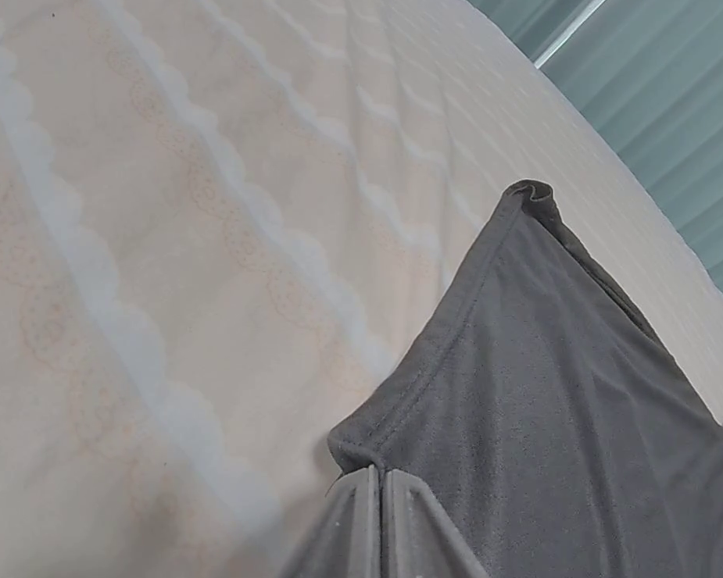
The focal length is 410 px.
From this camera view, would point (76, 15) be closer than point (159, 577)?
No

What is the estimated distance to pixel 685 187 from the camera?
1246 millimetres

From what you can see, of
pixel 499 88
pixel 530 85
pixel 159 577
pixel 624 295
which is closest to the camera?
pixel 159 577

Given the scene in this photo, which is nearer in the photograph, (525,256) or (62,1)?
(62,1)

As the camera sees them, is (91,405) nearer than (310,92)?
Yes

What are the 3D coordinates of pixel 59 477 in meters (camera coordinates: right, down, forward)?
(-0.079, 0.049, 0.086)

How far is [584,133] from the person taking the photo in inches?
34.04

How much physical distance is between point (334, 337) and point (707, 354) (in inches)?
26.61

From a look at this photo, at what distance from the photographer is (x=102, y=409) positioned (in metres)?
0.101

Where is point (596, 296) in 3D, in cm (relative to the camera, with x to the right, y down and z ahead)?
(19.9, 0.8, 31.1)

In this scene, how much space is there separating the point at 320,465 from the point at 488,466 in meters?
0.070

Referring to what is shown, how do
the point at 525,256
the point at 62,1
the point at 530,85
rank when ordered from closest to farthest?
the point at 62,1
the point at 525,256
the point at 530,85

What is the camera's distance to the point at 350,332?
16.5cm

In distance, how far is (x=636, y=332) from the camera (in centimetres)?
31.7

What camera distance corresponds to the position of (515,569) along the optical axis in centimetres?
13.3

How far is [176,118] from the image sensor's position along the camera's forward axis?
0.172 meters

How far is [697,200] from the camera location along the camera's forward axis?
123.9 cm

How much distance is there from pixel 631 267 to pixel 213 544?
545mm

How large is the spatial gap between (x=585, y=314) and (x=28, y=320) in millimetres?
318

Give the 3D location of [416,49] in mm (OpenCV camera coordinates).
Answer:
(66, -290, 441)

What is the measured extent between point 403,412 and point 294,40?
0.928 feet

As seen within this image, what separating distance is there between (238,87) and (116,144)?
0.091 metres

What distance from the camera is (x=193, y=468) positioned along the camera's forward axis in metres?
0.107
